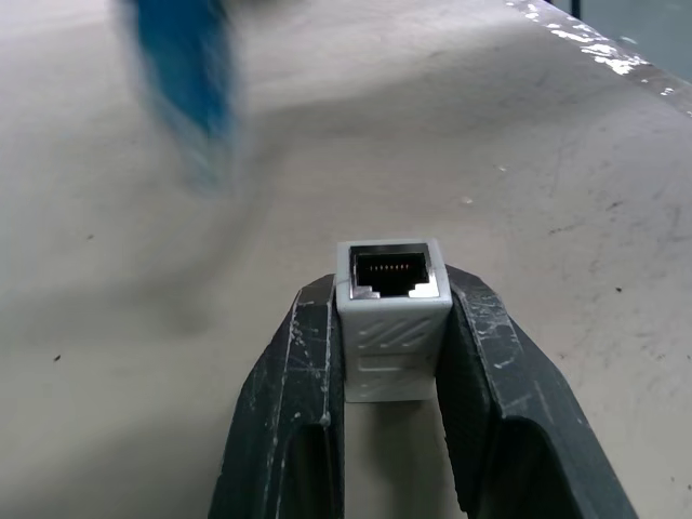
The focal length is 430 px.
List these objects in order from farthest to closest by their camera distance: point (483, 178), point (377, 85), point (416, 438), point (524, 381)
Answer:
point (377, 85) > point (483, 178) > point (416, 438) > point (524, 381)

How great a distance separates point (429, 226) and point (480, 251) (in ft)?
0.056

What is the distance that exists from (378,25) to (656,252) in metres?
0.190

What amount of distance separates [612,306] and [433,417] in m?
0.055

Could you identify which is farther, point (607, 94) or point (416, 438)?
point (607, 94)

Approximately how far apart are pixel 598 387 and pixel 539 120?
4.40 inches

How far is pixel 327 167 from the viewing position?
15.2cm

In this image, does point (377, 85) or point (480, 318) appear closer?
point (480, 318)

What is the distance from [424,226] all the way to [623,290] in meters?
0.055

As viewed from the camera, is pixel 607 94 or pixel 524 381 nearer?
pixel 524 381

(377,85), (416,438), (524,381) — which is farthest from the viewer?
(377,85)

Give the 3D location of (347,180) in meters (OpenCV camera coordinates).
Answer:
(0.001, -0.028, 0.147)

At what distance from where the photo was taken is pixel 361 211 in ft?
0.446

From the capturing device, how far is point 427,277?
0.262 feet

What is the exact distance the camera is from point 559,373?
63mm

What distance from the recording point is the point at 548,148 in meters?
0.152

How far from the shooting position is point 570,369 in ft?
0.315

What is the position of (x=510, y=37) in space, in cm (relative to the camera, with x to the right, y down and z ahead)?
(8.6, -11.6, 21.9)

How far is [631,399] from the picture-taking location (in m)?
0.091

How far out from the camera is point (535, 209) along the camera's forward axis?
5.19 inches

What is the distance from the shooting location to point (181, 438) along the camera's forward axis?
3.51 inches

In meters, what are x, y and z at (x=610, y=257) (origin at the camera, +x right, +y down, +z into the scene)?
(0.073, -0.001, 0.117)

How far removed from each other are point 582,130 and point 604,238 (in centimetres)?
5.8
